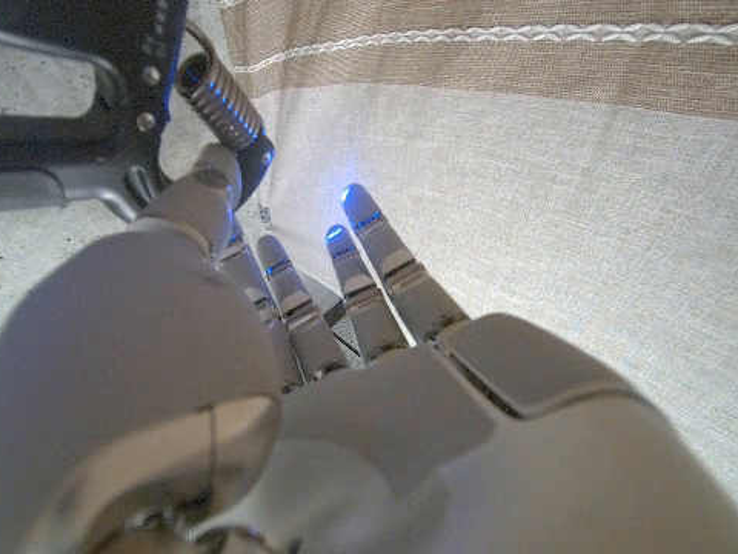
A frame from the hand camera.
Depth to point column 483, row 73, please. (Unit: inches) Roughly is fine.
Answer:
It's 16 in away.
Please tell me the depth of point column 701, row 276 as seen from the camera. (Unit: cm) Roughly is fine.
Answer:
Maybe 37 cm.
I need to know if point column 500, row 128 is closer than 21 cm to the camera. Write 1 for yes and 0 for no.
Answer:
0
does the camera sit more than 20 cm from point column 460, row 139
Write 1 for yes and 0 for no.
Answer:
1
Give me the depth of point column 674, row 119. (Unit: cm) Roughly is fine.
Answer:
Roughly 33 cm from the viewpoint.
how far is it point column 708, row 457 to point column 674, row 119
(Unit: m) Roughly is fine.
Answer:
That's roughly 0.36 m.
